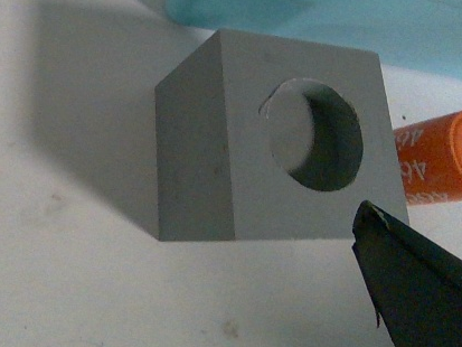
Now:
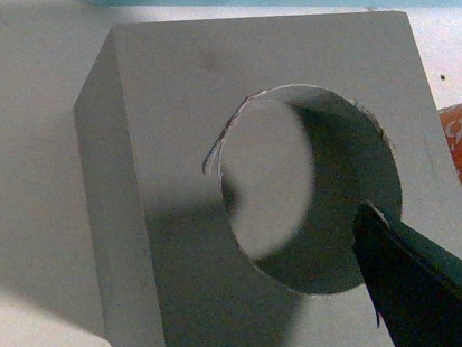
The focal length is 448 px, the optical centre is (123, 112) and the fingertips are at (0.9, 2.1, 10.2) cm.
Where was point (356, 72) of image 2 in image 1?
[346, 80]
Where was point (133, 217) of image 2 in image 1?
[215, 131]
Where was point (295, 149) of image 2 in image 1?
[305, 120]
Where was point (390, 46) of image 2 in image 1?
[366, 70]
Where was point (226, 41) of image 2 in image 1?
[278, 49]
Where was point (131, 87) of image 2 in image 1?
[227, 60]
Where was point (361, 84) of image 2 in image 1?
[348, 87]
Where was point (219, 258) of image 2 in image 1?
[264, 158]
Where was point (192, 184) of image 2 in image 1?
[253, 116]
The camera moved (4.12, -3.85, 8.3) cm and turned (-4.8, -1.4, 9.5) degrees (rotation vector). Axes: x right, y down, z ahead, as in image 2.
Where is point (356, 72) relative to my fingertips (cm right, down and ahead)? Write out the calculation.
Same point in image 1: (346, 80)
Lens distortion: small
Corrected for the turn = (346, 80) rotated by (4.8, 1.4, -9.5) degrees = (351, 3)
Parallax in y = 3 - 72 = -69 px
Pixels from centre = 3 - 112 = -109 px
Depth = (focal length · move down - pixels from centre · move ahead) / parallax = (448 · (-3.85) - (-109) · 8.3) / (-69) = (-1724.8 - (-904.7)) / (-69) = -820.1 / (-69) = 11.9 cm
Right of the camera = (x - centre x) · depth / focal length = (356 - 123) · 11.9 / 448 = 6.2 cm
Down from the camera = (y - centre y) · depth / focal length = (72 - 112) · 11.9 / 448 = -1.1 cm
From the fingertips = (right, down, depth) - fingertips = (6.2, -1.1, 11.9) - (0.9, 2.1, 10.2) = (5.3, -3.2, 1.7) cm
Between the fingers? no
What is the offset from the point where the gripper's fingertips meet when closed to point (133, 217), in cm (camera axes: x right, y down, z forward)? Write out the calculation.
Same point in image 1: (215, 131)
Lens distortion: small
Corrected for the turn = (215, 131) rotated by (4.8, 1.4, -9.5) degrees = (225, 77)
Parallax in y = 77 - 217 = -140 px
Pixels from centre = 77 - 112 = -35 px
Depth = (focal length · move down - pixels from centre · move ahead) / parallax = (448 · (-3.85) - (-35) · 8.3) / (-140) = (-1724.8 - (-290.5)) / (-140) = -1434.3 / (-140) = 10.2 cm
Right of the camera = (x - centre x) · depth / focal length = (133 - 123) · 10.2 / 448 = 0.2 cm
Down from the camera = (y - centre y) · depth / focal length = (217 - 112) · 10.2 / 448 = 2.4 cm
From the fingertips = (right, down, depth) - fingertips = (0.2, 2.4, 10.2) - (0.9, 2.1, 10.2) = (-0.7, 0.3, 0.0) cm
Between the fingers? yes
